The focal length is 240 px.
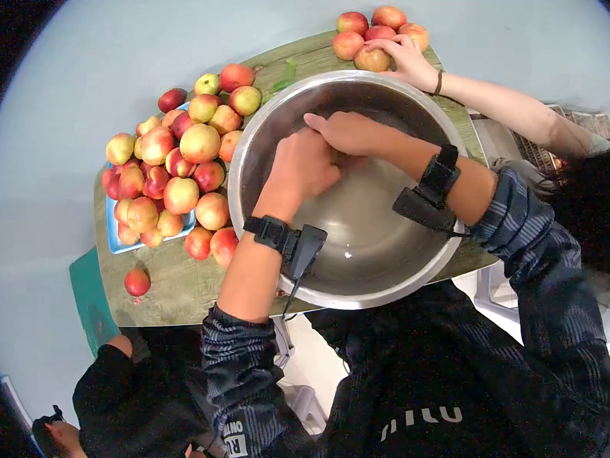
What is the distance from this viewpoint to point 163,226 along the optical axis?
417 millimetres

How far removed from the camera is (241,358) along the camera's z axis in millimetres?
232

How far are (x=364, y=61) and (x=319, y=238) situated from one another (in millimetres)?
334

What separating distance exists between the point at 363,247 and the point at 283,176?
0.556 feet

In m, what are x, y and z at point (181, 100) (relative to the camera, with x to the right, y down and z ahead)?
(-0.322, -0.326, 0.468)

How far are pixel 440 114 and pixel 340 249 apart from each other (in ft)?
0.86

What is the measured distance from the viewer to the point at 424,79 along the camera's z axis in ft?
1.01

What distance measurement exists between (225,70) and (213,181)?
24.9 centimetres

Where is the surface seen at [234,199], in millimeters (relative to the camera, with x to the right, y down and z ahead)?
(-105, -44, 338)

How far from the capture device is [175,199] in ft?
1.22

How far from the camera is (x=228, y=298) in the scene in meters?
0.26

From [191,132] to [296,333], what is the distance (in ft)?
3.96

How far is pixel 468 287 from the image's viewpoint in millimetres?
995

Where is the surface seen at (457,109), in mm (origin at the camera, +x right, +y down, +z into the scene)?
(285, -239, 339)

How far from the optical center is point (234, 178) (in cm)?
33.9

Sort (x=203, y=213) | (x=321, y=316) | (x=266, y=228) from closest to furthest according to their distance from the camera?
1. (x=266, y=228)
2. (x=203, y=213)
3. (x=321, y=316)

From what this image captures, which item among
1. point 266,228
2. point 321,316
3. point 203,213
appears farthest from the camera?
point 321,316

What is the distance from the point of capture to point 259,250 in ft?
0.91

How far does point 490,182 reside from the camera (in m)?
0.19

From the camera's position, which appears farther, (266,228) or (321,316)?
(321,316)

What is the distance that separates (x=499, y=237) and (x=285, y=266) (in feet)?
0.87
